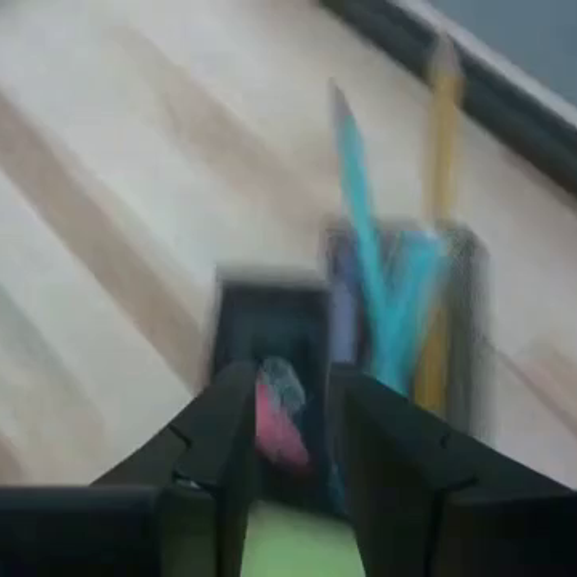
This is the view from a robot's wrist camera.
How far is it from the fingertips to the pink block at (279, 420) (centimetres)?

It's 15.5 centimetres.

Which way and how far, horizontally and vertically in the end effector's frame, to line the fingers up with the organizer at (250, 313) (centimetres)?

Move the gripper 0.7 centimetres left and 5.6 centimetres down.

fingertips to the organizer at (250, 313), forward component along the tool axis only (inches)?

Approx. 6.5 inches.

